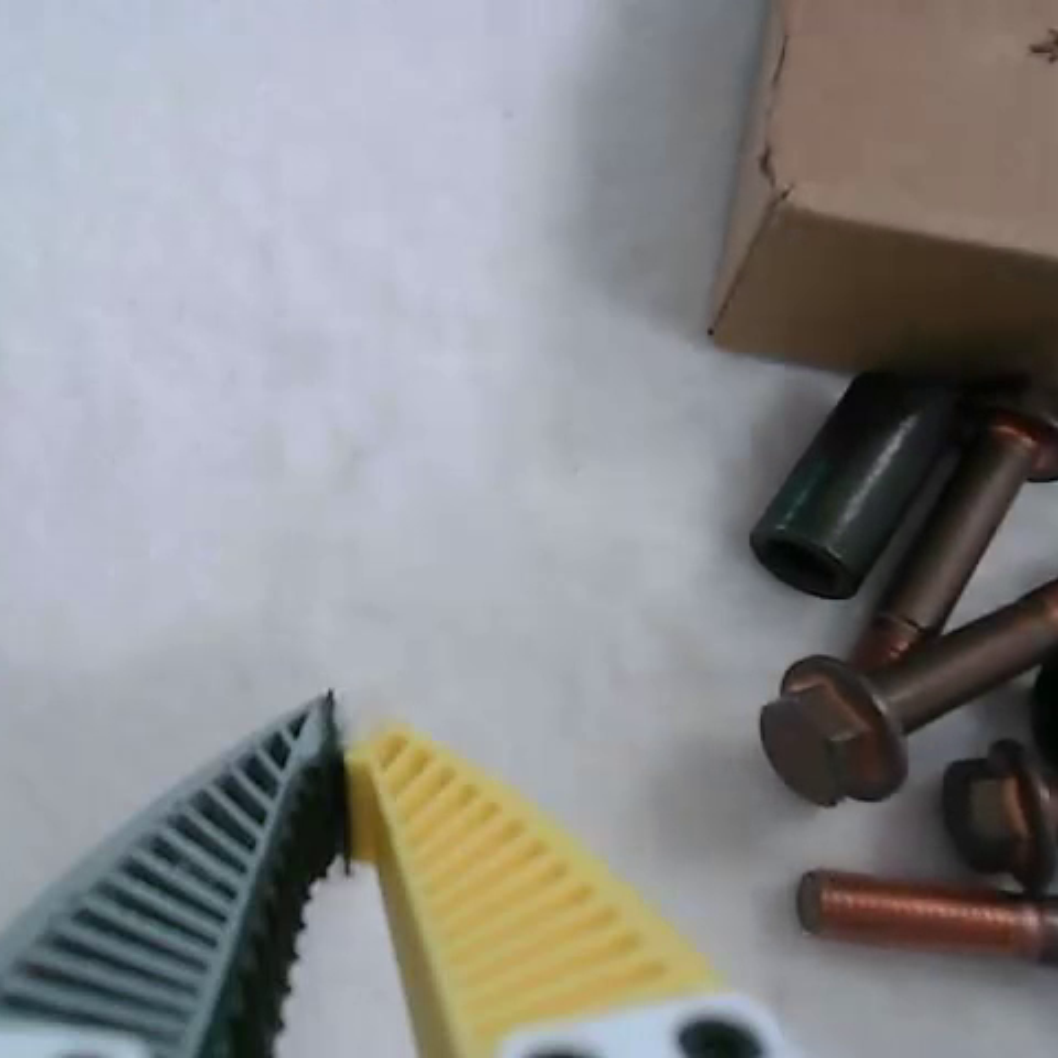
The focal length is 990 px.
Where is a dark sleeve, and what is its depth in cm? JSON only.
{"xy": [854, 486], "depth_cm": 15.9}
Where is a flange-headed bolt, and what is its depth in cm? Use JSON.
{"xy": [840, 726], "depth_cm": 13.9}
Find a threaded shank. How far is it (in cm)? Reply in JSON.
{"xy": [940, 913], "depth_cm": 14.2}
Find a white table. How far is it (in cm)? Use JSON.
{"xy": [133, 331], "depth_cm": 19.0}
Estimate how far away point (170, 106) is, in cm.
21.0
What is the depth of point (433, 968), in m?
0.09
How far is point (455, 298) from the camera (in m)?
0.19
